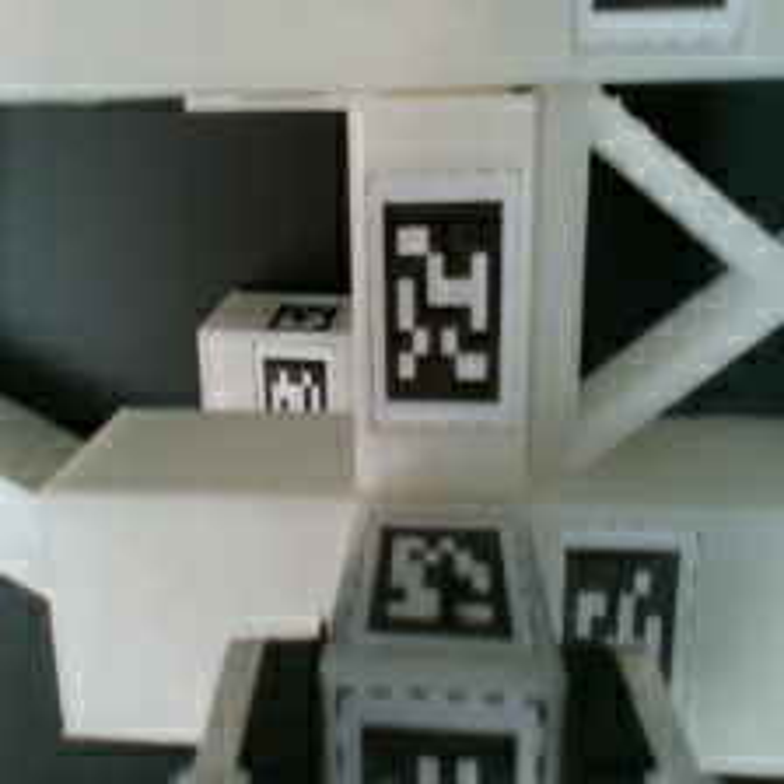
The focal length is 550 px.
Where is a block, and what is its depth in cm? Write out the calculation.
Position in the image: (442, 663)
Edge pixels: (327, 645), (551, 645)
Apparent size = 551 - 327 = 224 px
True size: about 2.7 cm
Depth = focal length * true size / apparent size = 550 * 2.7 / 224 = 6.6 cm
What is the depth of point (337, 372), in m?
0.17
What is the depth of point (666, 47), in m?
0.09
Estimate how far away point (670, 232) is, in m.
0.18
